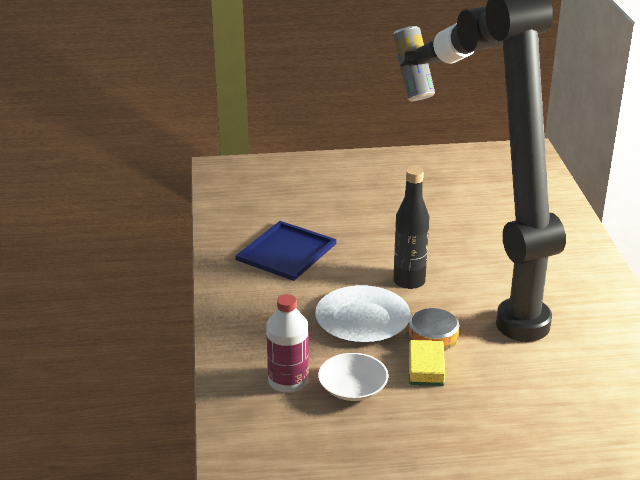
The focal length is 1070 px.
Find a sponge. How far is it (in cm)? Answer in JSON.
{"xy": [426, 363], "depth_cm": 174.2}
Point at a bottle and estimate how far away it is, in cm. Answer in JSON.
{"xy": [287, 347], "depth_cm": 167.5}
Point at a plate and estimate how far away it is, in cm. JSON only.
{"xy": [362, 313], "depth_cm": 189.9}
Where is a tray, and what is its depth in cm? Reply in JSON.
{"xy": [286, 250], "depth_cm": 207.4}
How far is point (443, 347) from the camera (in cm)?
178.1
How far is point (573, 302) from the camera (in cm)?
193.2
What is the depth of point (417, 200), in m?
1.886
